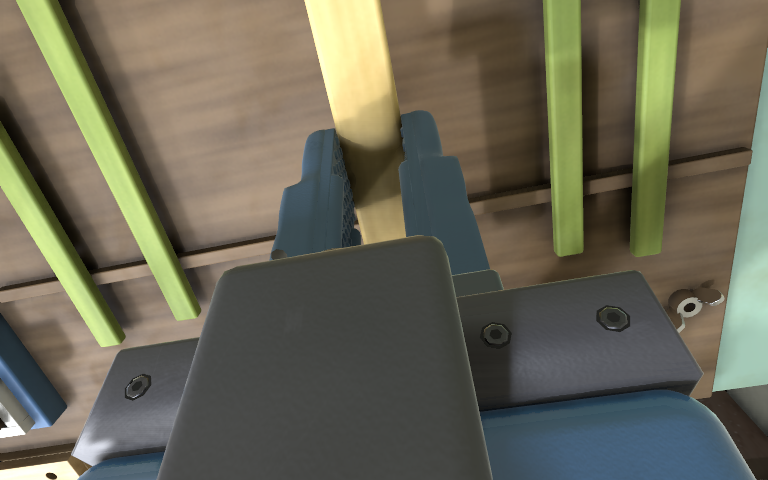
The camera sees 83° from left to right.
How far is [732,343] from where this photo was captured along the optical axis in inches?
11.32

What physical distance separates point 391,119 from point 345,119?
0.01m

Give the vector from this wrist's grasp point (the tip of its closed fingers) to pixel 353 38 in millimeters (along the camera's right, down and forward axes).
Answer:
(-6, -31, -23)

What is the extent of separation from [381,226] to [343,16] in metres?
0.07

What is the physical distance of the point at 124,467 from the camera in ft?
0.21

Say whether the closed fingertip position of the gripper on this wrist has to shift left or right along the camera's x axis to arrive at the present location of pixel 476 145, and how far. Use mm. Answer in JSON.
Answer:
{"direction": "right", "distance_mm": 50}

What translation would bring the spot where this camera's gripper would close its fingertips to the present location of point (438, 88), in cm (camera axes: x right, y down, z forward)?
(2.9, -4.2, 5.5)

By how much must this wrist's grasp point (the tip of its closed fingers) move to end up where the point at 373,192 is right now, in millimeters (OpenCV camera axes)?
(-1, 13, -1)

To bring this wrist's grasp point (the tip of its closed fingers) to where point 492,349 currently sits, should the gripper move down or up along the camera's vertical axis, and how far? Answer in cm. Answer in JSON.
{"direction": "down", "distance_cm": 4.7}

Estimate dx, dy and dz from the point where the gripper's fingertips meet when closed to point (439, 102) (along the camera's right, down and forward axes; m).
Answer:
(0.030, -0.037, 0.057)

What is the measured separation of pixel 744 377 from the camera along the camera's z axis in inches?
11.82

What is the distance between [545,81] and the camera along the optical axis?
208mm

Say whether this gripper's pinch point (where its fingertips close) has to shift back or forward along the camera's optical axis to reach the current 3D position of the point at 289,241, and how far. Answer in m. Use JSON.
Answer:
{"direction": "back", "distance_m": 0.047}

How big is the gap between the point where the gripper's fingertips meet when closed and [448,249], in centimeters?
7.0

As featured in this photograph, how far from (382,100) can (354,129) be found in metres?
0.01

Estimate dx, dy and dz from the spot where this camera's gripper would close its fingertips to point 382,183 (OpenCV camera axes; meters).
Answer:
(0.002, 0.011, -0.003)

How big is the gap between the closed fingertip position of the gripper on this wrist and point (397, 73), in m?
0.07

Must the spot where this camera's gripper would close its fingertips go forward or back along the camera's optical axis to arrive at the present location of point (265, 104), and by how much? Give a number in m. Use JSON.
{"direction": "forward", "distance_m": 0.059}

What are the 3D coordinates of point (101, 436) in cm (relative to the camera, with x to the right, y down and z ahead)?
(-4.5, 3.1, 7.0)

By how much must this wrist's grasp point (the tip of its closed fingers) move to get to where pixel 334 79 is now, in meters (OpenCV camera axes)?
(-0.013, -0.020, -0.017)
